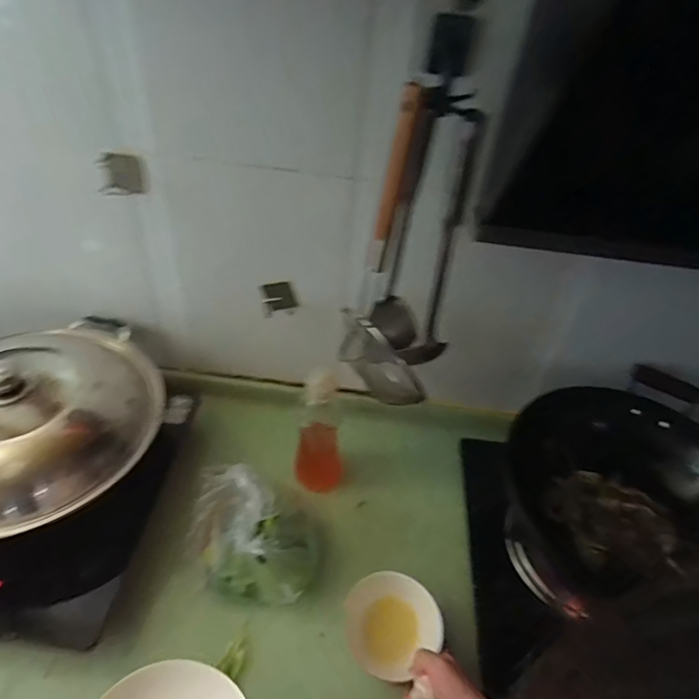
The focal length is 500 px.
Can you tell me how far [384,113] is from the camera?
0.565 metres

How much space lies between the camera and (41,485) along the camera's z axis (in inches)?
24.99

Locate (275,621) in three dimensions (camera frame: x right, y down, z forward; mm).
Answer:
(-97, 354, 643)

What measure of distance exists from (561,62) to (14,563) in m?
0.925

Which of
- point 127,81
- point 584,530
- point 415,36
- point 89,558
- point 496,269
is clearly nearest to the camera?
point 415,36

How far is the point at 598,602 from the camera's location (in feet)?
2.185

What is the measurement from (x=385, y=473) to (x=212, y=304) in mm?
395

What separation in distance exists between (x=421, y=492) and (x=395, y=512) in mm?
58

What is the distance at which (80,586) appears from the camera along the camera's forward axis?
749 mm

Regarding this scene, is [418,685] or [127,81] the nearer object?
[418,685]

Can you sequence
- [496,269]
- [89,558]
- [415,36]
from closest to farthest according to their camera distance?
[415,36] → [89,558] → [496,269]

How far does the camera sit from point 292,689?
618 mm

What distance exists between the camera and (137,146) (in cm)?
64.1

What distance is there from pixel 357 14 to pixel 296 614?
2.352 ft

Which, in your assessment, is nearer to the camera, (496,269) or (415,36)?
(415,36)

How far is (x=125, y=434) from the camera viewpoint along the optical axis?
0.685m

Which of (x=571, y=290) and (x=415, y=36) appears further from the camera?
(x=571, y=290)

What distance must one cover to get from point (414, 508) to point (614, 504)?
290mm

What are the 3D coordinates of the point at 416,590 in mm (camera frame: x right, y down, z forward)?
(82, 295, 605)

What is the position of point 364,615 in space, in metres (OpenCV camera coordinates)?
(0.018, 0.318, 0.591)

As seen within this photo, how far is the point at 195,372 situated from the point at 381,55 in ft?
1.885

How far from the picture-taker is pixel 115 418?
684 millimetres

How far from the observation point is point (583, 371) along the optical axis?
2.957 feet
